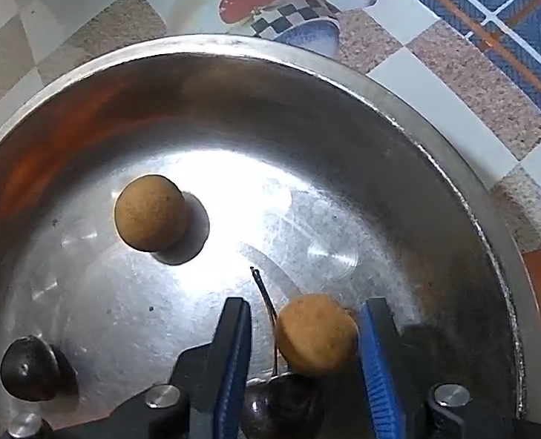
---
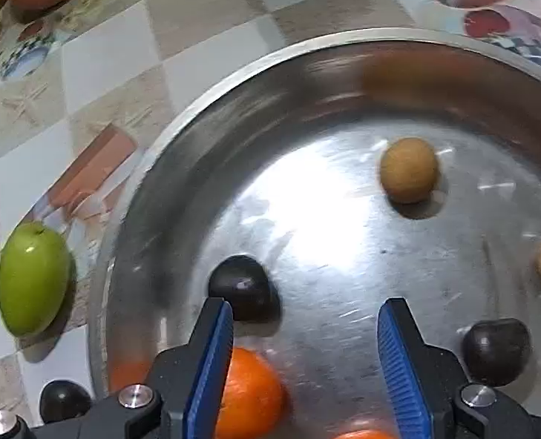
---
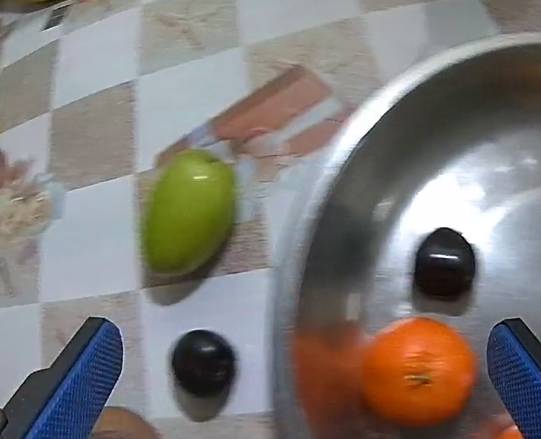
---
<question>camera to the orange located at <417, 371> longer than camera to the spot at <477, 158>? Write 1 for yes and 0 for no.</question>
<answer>0</answer>
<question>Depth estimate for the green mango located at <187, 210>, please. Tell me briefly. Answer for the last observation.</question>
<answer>182 millimeters.</answer>
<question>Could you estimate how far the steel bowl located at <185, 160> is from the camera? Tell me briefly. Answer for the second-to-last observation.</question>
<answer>Depth: 194 millimeters.</answer>
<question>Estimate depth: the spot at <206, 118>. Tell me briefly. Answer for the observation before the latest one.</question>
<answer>I'd estimate 191 millimeters.</answer>
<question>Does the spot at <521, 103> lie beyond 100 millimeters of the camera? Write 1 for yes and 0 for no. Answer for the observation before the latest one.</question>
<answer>1</answer>
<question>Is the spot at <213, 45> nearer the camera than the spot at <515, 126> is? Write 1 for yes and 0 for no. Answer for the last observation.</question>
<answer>0</answer>
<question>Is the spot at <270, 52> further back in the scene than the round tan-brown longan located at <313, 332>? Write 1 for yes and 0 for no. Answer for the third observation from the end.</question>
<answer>1</answer>
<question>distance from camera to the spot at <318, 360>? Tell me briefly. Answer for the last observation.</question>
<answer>The spot at <318, 360> sits about 161 millimeters away.</answer>
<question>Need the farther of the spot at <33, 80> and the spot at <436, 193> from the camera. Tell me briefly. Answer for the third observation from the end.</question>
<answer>The spot at <33, 80> sits farther back.</answer>
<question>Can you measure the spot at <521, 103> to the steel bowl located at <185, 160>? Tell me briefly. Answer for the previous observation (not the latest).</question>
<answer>Straight line: 147 millimeters.</answer>
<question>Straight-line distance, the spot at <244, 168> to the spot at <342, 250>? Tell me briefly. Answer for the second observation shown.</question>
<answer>roughly 58 millimeters</answer>
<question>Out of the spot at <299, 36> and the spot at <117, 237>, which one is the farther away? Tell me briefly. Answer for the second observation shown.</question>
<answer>The spot at <299, 36>.</answer>
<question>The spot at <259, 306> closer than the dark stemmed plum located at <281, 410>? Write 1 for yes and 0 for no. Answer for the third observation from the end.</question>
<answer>0</answer>
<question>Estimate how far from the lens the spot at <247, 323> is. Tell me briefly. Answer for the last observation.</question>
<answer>I'd say 194 millimeters.</answer>
